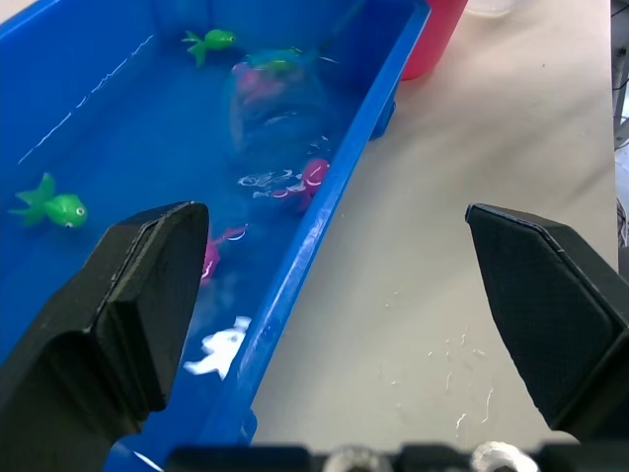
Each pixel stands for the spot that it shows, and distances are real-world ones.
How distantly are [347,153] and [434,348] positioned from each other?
0.367 feet

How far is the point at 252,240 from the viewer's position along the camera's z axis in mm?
206

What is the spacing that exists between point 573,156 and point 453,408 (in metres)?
0.212

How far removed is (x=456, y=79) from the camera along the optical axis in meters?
0.320

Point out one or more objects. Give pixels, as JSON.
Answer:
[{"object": "cup", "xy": [490, 6]}]

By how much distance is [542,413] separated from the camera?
0.235 feet

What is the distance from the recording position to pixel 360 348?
199 millimetres

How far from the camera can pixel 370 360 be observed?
0.644 feet

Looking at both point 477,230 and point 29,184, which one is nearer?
point 477,230

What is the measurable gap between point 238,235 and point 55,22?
5.92 inches

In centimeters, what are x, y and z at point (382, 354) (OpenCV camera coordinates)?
(3.5, 6.0, 19.9)

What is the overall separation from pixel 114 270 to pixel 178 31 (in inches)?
10.68

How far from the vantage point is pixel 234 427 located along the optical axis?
0.346 feet

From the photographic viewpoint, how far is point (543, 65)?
340 mm

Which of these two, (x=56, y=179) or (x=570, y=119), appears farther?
(x=570, y=119)

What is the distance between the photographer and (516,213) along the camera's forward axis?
0.283 ft

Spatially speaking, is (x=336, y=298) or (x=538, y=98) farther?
(x=538, y=98)

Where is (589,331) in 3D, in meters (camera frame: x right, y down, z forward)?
(0.042, 0.015, 0.059)
